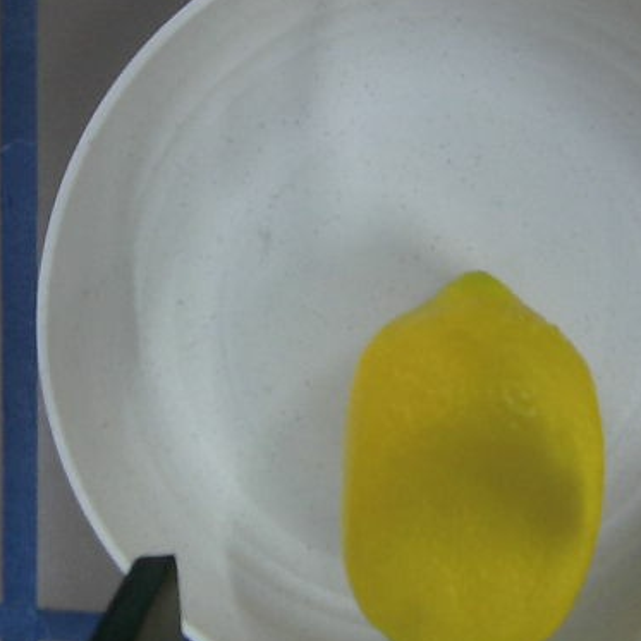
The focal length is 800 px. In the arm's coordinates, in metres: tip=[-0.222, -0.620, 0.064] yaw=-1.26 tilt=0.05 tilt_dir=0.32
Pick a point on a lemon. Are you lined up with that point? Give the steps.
Lemon: at (473, 475)
Spot straight below the gripper: (416, 564)
Offset right in the image ≈ 0.011 m
Offset up in the image ≈ 0.018 m
Image right, in the arm's axes = (cos(yaw), sin(yaw)) = (cos(-1.26), sin(-1.26)) = (0.306, -0.952)
Image up, in the arm's axes = (-sin(yaw), cos(yaw)) = (0.952, 0.306)
Move = offset right × image right + offset up × image up = 0.011 × (0.306, -0.952) + 0.018 × (0.952, 0.306) = (0.021, -0.005) m
Target = tip + move = (-0.222, -0.620) + (0.021, -0.005) = (-0.201, -0.625) m
Length of the move = √(0.021² + (-0.005)²) = 0.022 m
Lined up (within 0.02 m)? 0.022 ≥ 0.02, so no
